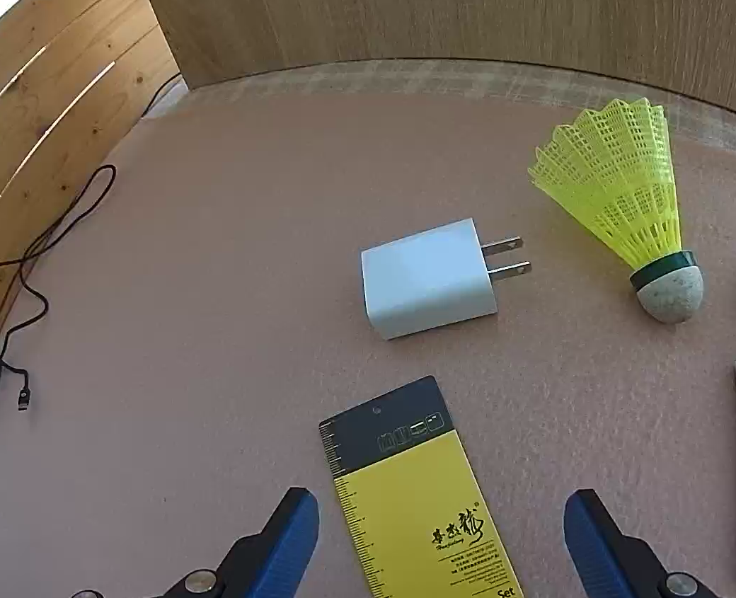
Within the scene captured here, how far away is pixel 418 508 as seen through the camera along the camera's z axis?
137 mm

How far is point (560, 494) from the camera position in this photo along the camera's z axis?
0.123 m

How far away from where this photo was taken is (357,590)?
0.130 meters

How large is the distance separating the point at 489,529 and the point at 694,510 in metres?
0.072

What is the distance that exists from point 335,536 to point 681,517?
12.4cm

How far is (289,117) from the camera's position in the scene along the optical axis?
0.311 meters

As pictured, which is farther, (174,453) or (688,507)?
(174,453)

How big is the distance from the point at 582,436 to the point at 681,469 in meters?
0.038

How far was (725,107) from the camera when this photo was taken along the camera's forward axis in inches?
7.21

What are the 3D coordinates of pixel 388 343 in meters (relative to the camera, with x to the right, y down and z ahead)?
(0.008, 0.018, 0.177)

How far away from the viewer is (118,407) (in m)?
0.226

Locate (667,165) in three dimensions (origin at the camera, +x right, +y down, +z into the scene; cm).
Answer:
(10.5, -5.4, 12.7)

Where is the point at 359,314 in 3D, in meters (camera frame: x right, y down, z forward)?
(-0.004, 0.007, 0.190)

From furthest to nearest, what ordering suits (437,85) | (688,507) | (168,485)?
(437,85), (168,485), (688,507)

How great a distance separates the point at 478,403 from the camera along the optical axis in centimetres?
15.0

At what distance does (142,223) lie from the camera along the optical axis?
32.0cm

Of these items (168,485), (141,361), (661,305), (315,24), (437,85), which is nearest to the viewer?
(661,305)

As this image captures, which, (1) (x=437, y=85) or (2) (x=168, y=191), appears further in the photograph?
(2) (x=168, y=191)

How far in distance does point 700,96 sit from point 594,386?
20.8cm

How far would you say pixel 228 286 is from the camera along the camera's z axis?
233 millimetres

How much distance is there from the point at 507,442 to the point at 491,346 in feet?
0.124

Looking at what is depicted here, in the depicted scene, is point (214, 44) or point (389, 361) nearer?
point (389, 361)

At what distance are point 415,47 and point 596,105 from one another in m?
0.145
